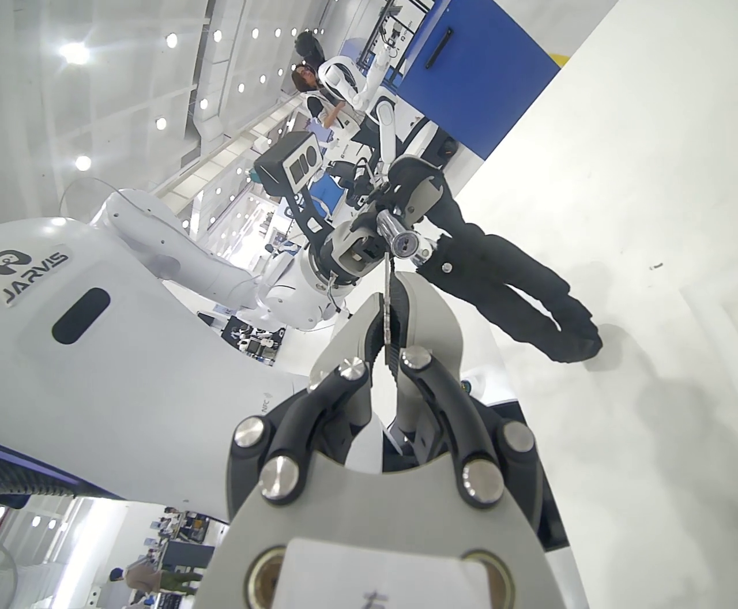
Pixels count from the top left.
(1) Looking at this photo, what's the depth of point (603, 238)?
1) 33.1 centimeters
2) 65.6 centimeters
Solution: 1
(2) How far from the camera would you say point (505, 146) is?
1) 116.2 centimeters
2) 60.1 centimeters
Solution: 2
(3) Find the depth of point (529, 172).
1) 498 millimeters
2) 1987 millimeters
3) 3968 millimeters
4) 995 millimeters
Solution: 1
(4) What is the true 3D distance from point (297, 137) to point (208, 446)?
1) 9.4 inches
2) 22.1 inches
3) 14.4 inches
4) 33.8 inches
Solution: 3
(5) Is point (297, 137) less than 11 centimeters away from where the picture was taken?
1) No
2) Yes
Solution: 1
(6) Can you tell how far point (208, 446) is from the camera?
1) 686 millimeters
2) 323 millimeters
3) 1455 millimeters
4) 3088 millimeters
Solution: 2
